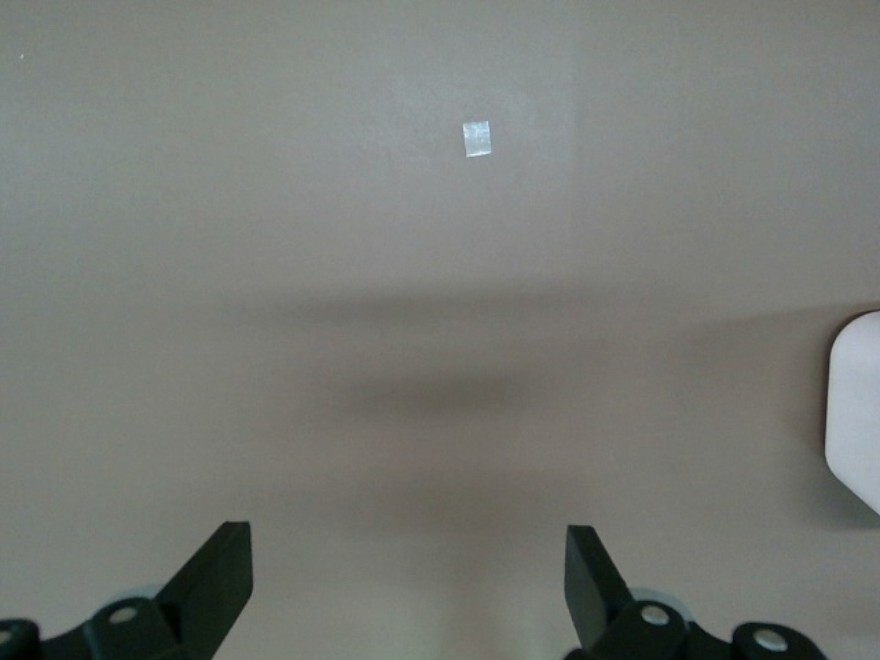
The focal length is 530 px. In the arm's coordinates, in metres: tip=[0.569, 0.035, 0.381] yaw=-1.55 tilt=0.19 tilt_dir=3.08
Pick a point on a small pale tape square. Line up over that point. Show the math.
Small pale tape square: at (477, 139)
Spot straight below the gripper: (440, 288)
Gap right in the image ≈ 0.040 m
Gap up in the image ≈ 0.144 m
Image right, in the arm's axes = (cos(yaw), sin(yaw)) = (cos(-1.55), sin(-1.55)) = (0.021, -1.000)
Image up, in the arm's axes = (-sin(yaw), cos(yaw)) = (1.000, 0.021)
Move = gap right * image right + gap up * image up = 0.040 * (0.021, -1.000) + 0.144 * (1.000, 0.021) = (0.145, -0.037) m
New position = tip + move = (0.569, 0.035) + (0.145, -0.037) = (0.714, -0.002) m
Length of the move = sqrt(0.145^2 + (-0.037)^2) = 0.150 m
Lined up before the move (within 0.02 m)? 0.150 >= 0.02, so no
